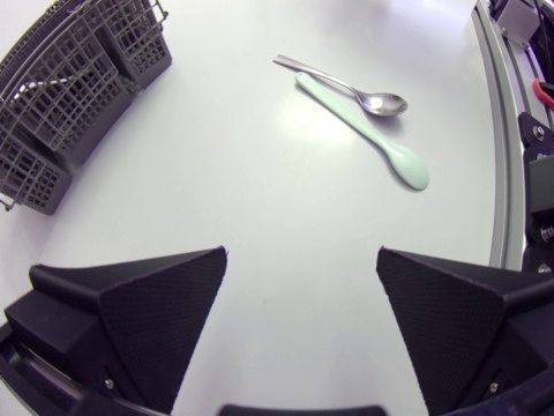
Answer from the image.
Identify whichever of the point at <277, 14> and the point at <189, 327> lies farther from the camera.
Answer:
the point at <277, 14>
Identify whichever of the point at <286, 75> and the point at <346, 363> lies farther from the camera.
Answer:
the point at <286, 75>
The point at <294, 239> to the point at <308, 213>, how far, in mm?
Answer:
roughly 20mm
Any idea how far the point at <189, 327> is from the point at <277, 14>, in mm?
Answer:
roughly 314mm
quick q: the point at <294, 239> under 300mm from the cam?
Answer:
yes
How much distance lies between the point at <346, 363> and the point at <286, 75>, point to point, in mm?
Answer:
roughly 231mm
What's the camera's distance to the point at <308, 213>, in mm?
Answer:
roughly 173mm
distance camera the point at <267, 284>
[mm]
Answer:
roughly 161mm
